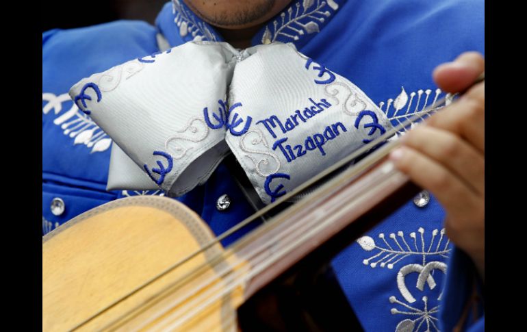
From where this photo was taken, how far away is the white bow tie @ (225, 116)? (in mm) 740 mm
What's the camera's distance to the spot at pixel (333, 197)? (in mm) 558 mm
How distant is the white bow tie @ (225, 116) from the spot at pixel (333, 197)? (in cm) 20.8 cm
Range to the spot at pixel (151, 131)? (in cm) 73.4 cm
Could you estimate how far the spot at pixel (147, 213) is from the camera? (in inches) 28.0 in
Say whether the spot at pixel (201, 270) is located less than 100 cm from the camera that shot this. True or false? True
